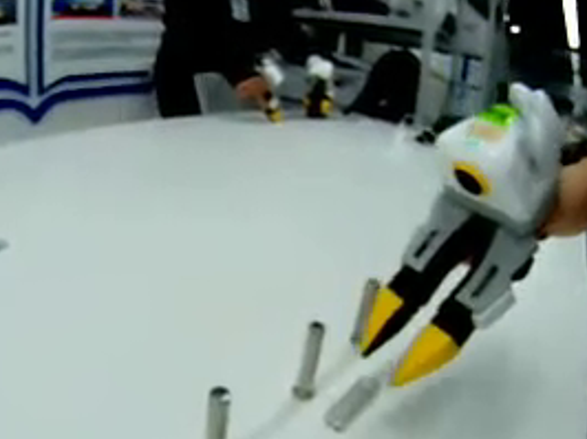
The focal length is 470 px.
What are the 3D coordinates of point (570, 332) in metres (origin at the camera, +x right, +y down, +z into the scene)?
(0.321, 0.112, 0.454)

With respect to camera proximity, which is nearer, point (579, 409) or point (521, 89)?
point (521, 89)

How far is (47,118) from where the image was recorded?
2.121 metres

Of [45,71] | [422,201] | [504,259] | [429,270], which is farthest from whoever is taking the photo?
[45,71]

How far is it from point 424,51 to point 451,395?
83.64 inches

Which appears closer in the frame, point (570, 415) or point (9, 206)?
point (570, 415)

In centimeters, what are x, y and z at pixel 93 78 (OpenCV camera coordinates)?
(-103.5, -79.3, 228.1)

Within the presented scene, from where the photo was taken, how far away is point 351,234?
0.619 m

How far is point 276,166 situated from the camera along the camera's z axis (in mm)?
912

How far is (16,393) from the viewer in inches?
10.30

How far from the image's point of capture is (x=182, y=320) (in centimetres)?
38.0

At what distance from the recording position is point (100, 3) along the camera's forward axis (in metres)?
2.165

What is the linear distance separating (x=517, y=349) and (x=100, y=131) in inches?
42.06

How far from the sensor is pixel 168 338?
0.354 m

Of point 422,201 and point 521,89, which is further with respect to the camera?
point 422,201

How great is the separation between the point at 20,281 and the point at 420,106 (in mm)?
2093

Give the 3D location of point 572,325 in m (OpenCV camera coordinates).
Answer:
(0.335, 0.109, 0.472)

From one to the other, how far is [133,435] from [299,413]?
11.2 cm

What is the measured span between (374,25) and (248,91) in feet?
4.098

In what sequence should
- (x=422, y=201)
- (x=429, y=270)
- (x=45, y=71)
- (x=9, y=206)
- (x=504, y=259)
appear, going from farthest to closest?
(x=45, y=71) → (x=422, y=201) → (x=9, y=206) → (x=429, y=270) → (x=504, y=259)

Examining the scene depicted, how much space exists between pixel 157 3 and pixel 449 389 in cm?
270.0

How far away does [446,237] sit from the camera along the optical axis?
315 millimetres

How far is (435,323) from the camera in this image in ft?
0.950
